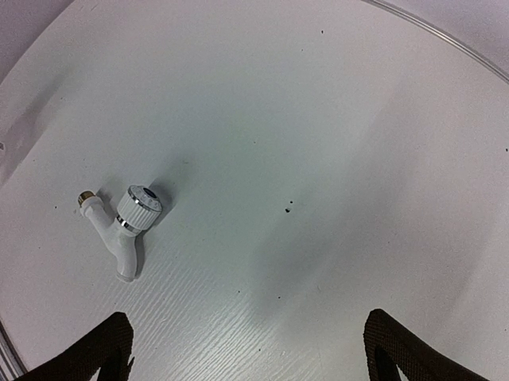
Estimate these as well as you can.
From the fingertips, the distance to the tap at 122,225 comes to 7 inches.
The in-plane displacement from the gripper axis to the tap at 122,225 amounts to 5 inches to the left and 2 inches down.
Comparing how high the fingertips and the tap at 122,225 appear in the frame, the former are lower.
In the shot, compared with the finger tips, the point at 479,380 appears lower.
